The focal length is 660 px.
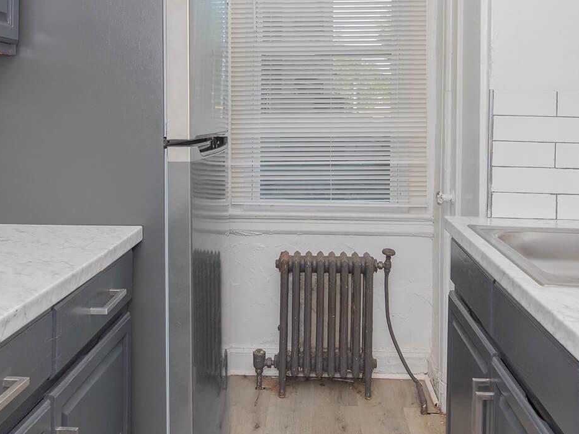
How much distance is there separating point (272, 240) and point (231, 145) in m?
0.50

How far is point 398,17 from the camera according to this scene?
301 centimetres

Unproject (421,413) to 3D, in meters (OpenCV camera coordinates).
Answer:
(0.56, 0.81, 2.89)

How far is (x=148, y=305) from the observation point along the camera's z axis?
1.91 m

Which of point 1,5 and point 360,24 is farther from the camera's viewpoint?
point 360,24

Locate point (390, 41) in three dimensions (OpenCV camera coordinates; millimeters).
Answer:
(478, -839, 3026)

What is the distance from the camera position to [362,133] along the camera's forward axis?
3102 mm

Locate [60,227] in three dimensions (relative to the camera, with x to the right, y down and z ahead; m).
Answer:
(-0.64, 0.02, 1.87)

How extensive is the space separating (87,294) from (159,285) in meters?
0.41

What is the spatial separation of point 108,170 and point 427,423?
68.2 inches

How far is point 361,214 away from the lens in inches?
124

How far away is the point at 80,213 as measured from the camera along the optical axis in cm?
188

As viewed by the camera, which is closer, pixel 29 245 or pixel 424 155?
pixel 29 245

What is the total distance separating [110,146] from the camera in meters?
1.85

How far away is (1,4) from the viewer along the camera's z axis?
1685 mm

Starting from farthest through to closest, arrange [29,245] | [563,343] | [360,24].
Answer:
[360,24]
[29,245]
[563,343]

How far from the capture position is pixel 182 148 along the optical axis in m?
1.85

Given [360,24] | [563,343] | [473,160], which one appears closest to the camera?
[563,343]

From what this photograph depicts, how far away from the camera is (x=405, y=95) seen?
3066mm

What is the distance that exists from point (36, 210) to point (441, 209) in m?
1.77

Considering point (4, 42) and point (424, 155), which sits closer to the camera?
point (4, 42)

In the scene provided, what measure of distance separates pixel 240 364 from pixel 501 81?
1.90 metres

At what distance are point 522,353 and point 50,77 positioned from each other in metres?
1.41
